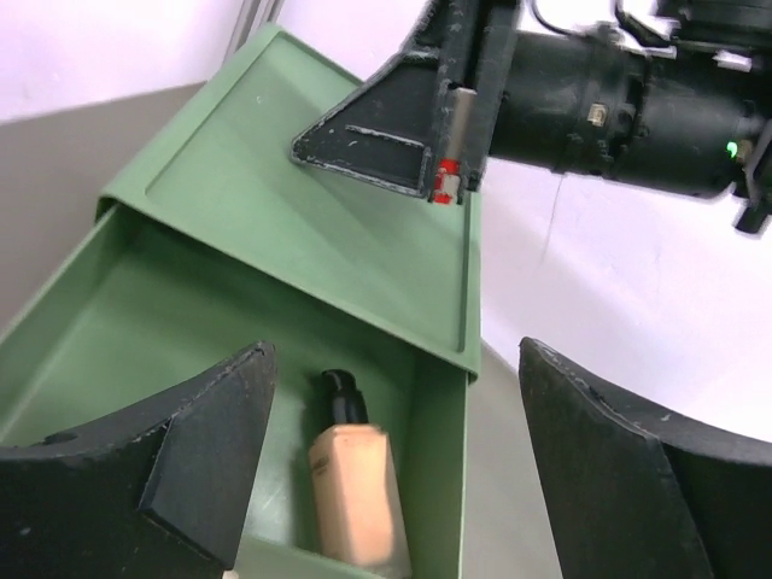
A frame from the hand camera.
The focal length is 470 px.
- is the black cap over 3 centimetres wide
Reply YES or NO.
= NO
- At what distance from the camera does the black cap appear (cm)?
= 24.1
